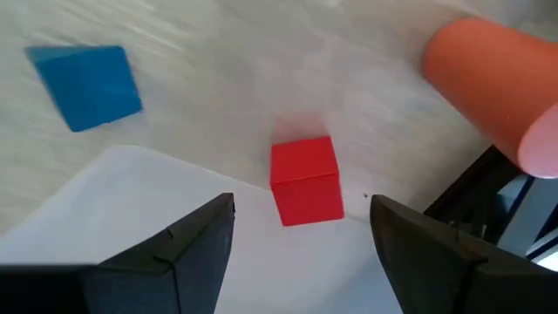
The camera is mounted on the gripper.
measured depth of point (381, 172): 0.155m
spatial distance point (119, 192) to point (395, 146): 0.160m
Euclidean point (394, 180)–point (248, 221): 0.092m
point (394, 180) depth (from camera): 0.158m
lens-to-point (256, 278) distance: 0.226m
